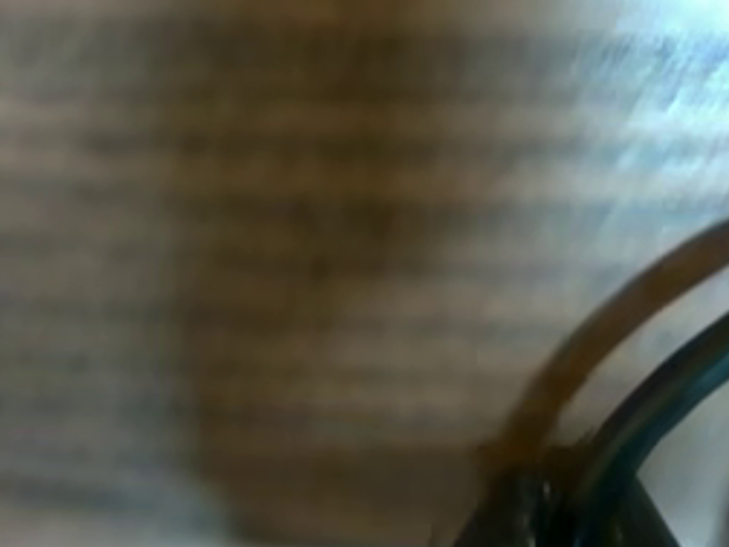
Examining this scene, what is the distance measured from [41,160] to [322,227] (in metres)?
0.026

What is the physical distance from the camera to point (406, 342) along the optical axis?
9.5cm

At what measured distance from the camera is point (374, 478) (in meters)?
0.100

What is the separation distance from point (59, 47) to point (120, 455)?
4.0 cm

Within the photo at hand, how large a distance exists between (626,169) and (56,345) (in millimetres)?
57

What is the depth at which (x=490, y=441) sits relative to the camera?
0.097 meters

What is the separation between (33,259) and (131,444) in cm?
2.0

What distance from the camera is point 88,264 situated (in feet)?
0.315

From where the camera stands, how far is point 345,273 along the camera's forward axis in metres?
0.094

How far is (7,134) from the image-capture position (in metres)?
0.093

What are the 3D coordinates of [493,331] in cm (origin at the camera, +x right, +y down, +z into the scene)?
(1.3, 0.6, 9.4)

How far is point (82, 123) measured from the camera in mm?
92

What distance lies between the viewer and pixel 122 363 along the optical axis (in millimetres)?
99

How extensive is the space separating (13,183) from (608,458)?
0.062m

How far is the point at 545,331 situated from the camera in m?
0.093

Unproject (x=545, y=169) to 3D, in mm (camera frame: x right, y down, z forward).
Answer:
(17, -10, 88)

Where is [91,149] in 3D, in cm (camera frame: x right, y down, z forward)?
(-2.4, -1.2, 9.3)

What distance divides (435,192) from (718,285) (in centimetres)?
3.0
